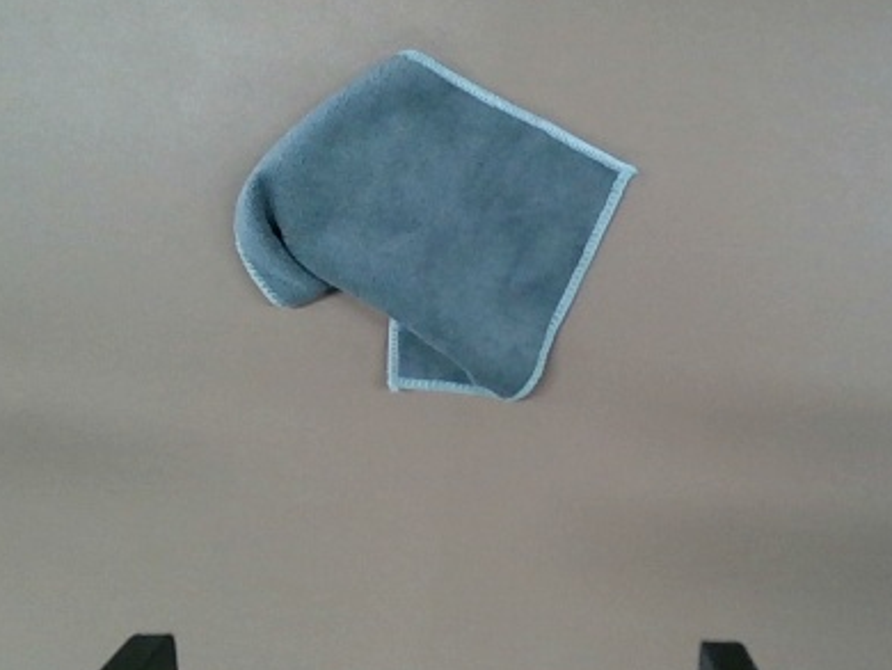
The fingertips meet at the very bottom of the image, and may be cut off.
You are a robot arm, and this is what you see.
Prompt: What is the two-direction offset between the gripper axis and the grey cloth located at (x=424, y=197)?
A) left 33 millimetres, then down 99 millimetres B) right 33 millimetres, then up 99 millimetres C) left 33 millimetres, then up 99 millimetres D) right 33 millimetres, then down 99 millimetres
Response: C

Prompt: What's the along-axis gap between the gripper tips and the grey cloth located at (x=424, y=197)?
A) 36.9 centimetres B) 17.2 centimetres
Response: A

